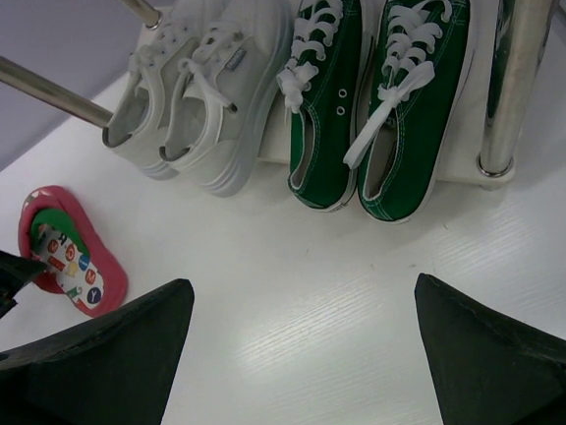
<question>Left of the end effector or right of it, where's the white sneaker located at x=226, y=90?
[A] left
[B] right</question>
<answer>A</answer>
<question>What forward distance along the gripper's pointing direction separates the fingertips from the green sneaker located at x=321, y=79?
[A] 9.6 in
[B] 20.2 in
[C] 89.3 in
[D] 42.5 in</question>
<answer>A</answer>
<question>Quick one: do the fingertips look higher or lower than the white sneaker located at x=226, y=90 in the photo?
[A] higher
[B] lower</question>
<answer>B</answer>
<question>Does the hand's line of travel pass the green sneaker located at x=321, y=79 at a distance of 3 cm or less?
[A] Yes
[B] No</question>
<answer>B</answer>
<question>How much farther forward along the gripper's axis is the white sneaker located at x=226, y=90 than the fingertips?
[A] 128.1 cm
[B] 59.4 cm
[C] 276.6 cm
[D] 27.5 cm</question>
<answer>D</answer>
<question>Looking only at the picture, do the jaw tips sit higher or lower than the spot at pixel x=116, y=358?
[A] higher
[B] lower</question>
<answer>A</answer>
